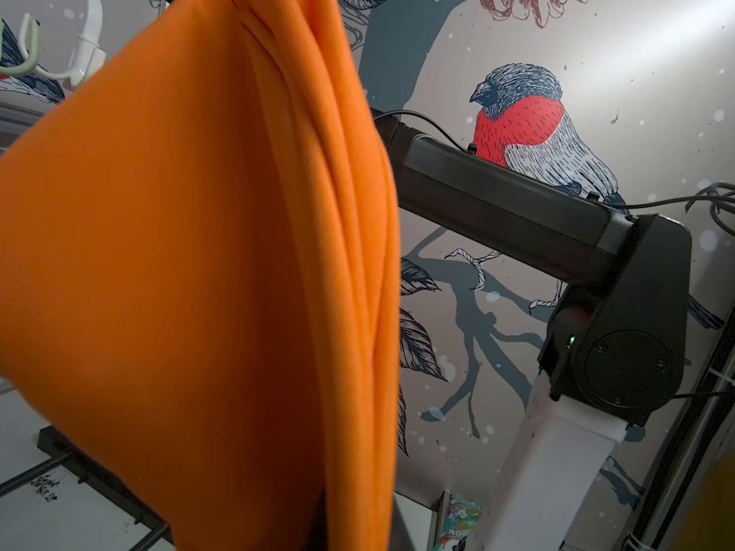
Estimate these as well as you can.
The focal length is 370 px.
Q1. how far away is the point at (380, 43) from the camera in this shot
I need it in millimetres. A rough figure will do. Leave out the unit.
A1. 569

Q2. How far does the orange bag seen at (173, 249) sit from the point at (571, 76) (millimetres)? A rough figure will do. Leave out the unit.
A2. 593

Q3. Please tell me the depth of the orange bag seen at (173, 249) as seen from the camera. I need it in millimetres. A rough figure will do. Leave out the unit.
A3. 87

